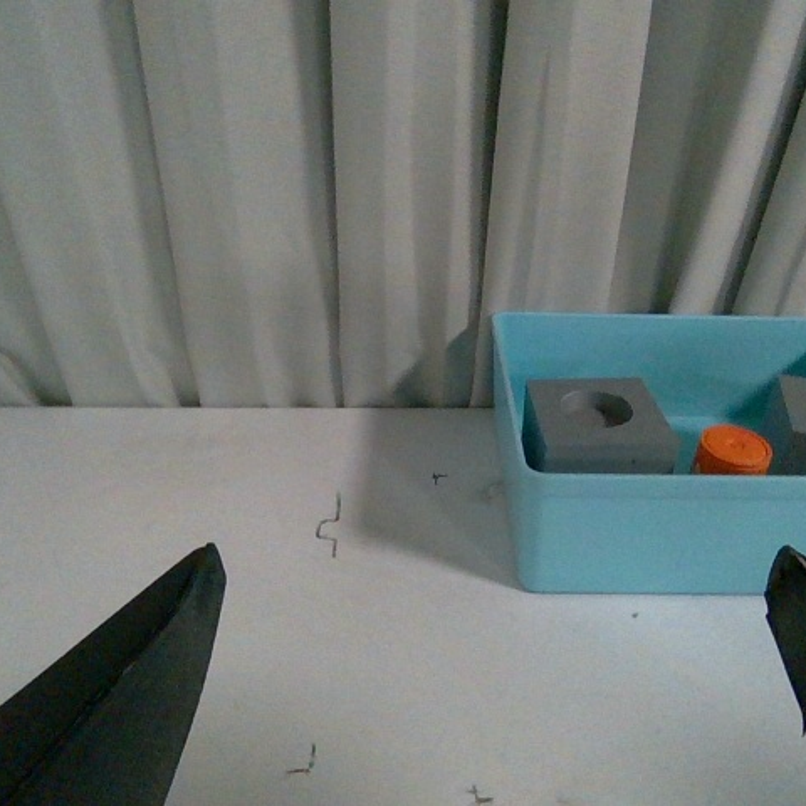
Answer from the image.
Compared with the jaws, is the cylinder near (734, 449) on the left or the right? Right.
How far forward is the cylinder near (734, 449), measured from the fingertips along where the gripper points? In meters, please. 0.307 m from the fingertips.
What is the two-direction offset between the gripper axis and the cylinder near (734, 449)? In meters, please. The gripper should go 0.207 m right and 0.182 m down.
